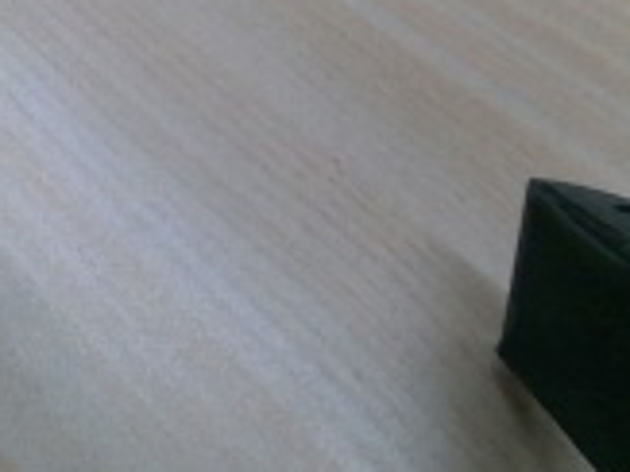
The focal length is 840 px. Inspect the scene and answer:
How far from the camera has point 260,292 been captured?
10.9 cm

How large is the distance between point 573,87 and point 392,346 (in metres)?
0.051

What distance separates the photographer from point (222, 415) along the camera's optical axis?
10.2cm

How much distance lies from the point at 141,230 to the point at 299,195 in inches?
0.87

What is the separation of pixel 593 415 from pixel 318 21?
0.070 metres

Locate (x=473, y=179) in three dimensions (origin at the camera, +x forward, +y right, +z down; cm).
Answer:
(12.3, 2.1, -0.8)

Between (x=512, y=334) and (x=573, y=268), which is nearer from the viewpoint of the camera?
(x=573, y=268)

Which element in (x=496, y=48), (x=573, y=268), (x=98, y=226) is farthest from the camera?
(x=496, y=48)

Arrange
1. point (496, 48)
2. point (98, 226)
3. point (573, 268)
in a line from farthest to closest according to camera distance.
1. point (496, 48)
2. point (98, 226)
3. point (573, 268)

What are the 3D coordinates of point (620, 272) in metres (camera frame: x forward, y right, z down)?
(0.080, 0.025, 0.003)

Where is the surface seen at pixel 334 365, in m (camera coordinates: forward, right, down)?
(0.107, 0.002, 0.016)

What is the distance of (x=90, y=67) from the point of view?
0.119m

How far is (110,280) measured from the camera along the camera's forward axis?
0.346 ft

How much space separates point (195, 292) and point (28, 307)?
2.1cm

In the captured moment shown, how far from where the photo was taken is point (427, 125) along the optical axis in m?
0.125

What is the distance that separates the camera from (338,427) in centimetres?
10.4

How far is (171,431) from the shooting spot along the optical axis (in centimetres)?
9.9

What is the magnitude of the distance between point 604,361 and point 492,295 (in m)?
0.032

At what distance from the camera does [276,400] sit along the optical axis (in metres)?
0.104

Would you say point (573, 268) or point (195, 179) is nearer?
point (573, 268)

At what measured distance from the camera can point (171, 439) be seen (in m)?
0.099

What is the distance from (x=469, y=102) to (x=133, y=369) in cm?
6.2

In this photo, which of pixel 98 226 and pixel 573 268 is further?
pixel 98 226
